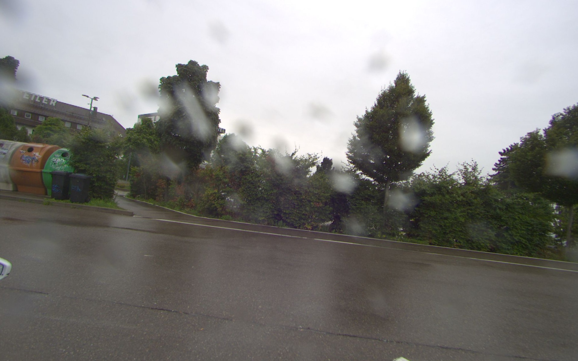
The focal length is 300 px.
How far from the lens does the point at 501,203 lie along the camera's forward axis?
11664 millimetres

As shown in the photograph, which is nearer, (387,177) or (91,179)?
(91,179)

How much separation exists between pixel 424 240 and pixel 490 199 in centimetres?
317

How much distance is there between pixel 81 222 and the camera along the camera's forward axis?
7227 mm

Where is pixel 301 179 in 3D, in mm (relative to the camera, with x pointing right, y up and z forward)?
(423, 340, 11631)

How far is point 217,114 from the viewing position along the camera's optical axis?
15.0m

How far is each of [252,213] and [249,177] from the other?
1318 millimetres

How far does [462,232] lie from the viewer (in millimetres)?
11583

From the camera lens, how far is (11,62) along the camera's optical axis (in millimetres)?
14831

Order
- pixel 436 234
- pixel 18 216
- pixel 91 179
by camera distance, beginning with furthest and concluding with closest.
pixel 436 234 → pixel 91 179 → pixel 18 216

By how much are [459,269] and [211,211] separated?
27.4 feet

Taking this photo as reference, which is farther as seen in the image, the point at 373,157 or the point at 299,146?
the point at 299,146

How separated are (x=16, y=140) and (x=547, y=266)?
19.9m

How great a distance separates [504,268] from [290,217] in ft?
22.3

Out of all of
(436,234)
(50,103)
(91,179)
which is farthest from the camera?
(50,103)

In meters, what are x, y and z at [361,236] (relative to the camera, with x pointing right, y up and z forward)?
(2.70, -1.76, 11.26)

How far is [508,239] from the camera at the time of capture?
42.4ft

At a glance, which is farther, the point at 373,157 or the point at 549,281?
the point at 373,157

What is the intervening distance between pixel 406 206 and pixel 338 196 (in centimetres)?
269

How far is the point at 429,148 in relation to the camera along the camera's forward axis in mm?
12190

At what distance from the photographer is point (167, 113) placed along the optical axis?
13.7 metres

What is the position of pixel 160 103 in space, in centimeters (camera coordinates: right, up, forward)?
(-638, 405, 1462)

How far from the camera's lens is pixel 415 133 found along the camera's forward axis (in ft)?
36.6
